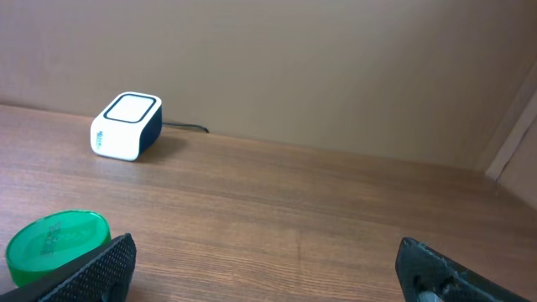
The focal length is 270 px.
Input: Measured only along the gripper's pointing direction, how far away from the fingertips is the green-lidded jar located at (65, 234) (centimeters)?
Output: 9.3
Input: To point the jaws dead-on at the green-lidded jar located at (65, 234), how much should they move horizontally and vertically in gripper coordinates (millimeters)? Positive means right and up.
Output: (-158, -78)
